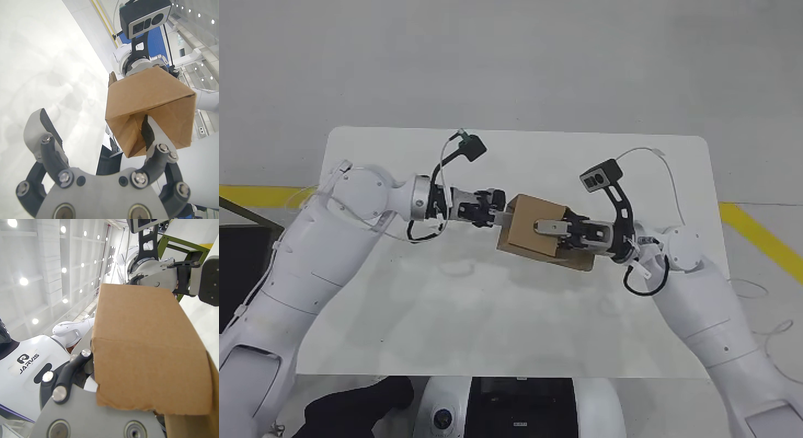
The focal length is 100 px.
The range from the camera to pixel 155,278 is 15.6 centimetres.
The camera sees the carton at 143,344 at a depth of 6.5 centimetres.
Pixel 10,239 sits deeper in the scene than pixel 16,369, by 196.2 centimetres.
